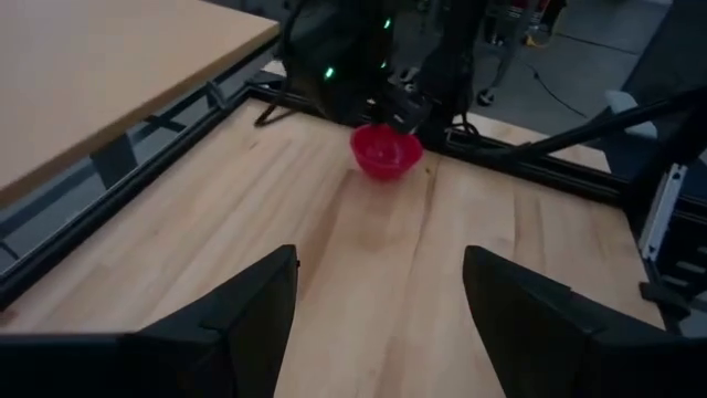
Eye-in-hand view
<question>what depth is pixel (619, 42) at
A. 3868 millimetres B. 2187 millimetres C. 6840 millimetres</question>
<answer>A</answer>
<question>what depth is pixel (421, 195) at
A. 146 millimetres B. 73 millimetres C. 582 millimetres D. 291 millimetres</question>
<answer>C</answer>
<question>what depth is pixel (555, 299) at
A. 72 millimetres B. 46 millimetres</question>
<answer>A</answer>
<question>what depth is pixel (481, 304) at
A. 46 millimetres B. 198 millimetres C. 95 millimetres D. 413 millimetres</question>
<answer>C</answer>
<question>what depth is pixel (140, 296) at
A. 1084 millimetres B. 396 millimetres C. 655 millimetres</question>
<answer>B</answer>
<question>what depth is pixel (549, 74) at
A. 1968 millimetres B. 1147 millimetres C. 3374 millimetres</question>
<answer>C</answer>
